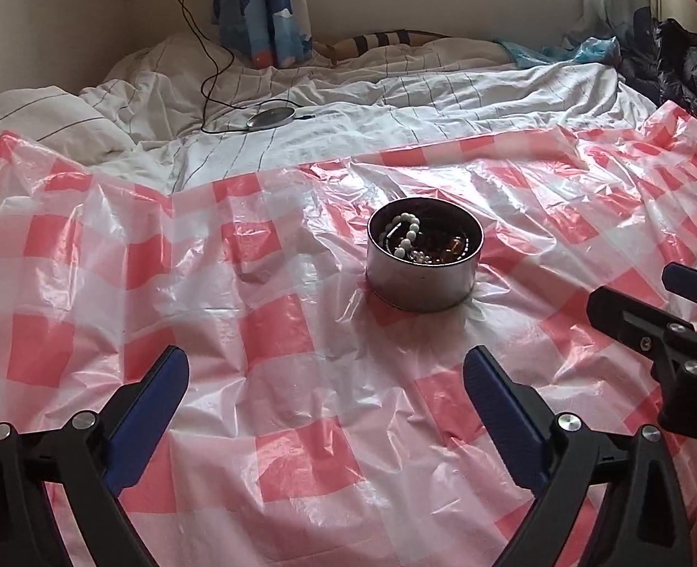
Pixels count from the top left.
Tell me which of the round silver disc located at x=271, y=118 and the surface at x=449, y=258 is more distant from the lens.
The round silver disc located at x=271, y=118 is the farther one.

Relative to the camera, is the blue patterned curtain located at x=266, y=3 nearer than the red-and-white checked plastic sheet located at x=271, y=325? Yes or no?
no

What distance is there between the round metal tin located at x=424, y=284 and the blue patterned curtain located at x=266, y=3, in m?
Around 0.880 metres.

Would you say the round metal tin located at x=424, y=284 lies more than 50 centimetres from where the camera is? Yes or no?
no

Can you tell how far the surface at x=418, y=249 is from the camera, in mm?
Depth: 303 millimetres.

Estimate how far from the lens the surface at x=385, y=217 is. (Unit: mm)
Approximately 300 millimetres.

